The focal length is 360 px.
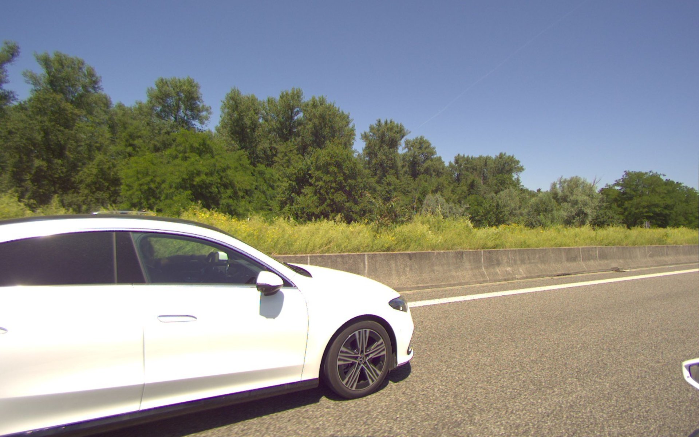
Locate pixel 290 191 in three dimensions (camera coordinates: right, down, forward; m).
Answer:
(-6.17, -2.84, 35.97)

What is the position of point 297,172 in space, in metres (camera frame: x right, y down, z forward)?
(-5.97, -5.12, 38.92)

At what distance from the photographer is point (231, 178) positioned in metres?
37.0

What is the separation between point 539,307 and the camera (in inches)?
251

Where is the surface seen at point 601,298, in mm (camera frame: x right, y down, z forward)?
(5034, 1495, 7219)

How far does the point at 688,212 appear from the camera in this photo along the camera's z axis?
7990 cm

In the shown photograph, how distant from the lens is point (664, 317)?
5.93 m

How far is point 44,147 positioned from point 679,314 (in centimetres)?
6358

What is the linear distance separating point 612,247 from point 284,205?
2589 centimetres

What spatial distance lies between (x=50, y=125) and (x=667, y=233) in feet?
203

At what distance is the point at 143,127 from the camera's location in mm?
66634

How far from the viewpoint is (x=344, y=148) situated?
114 feet

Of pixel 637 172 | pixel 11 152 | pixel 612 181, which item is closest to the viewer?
pixel 11 152

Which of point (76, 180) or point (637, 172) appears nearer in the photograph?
point (76, 180)

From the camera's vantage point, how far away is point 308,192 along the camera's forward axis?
3509cm

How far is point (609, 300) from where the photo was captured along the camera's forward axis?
7037mm

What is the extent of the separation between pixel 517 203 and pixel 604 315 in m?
66.3

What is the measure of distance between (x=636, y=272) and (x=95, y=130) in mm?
60350

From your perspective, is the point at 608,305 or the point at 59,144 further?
the point at 59,144

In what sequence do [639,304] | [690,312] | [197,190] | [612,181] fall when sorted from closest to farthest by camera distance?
[690,312], [639,304], [197,190], [612,181]

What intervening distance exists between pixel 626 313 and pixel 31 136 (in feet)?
200

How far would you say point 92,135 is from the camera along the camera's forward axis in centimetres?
5080

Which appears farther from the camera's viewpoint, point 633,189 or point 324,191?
point 633,189
